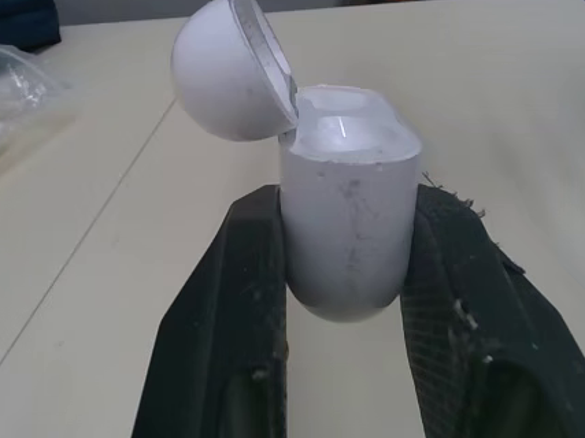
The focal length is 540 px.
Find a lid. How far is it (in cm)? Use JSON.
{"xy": [232, 73], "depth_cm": 7.4}
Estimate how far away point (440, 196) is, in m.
0.084
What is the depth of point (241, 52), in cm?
7.4
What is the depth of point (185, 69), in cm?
7.6
